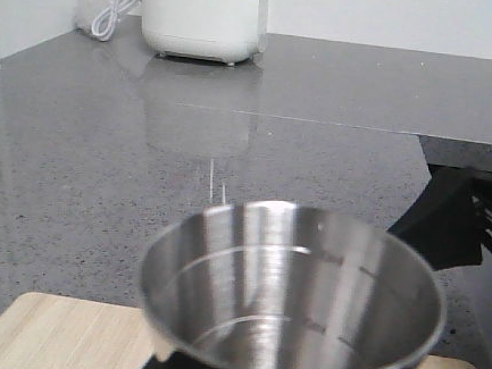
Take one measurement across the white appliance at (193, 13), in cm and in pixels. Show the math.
True size ~ 20.5 cm
Edge pixels: (142, 13), (266, 13)
Apparent size = 266 - 142 = 124 px
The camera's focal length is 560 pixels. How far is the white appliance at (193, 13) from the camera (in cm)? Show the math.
Distance from the camera = focal length * true size / apparent size = 560 * 20.5 / 124 = 92.6 cm
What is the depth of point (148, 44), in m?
1.02
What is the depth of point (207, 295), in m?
0.10
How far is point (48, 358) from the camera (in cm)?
29.5
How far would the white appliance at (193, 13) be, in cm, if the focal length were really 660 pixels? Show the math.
Distance from the camera = focal length * true size / apparent size = 660 * 20.5 / 124 = 109.1 cm
